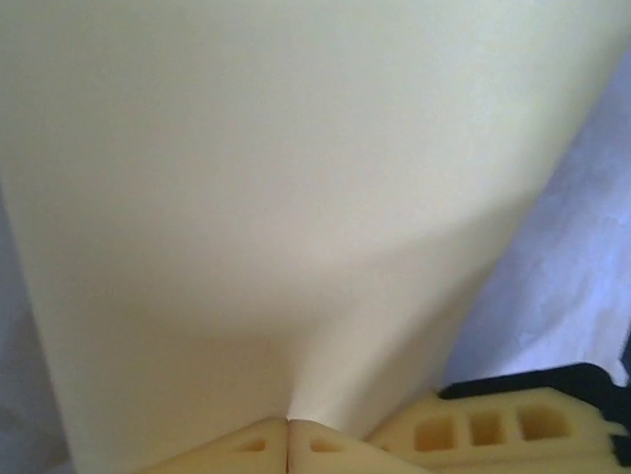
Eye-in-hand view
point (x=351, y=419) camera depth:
12.1 centimetres
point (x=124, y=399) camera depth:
7.9 centimetres
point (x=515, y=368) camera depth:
18.6 centimetres
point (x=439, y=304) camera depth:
13.8 centimetres
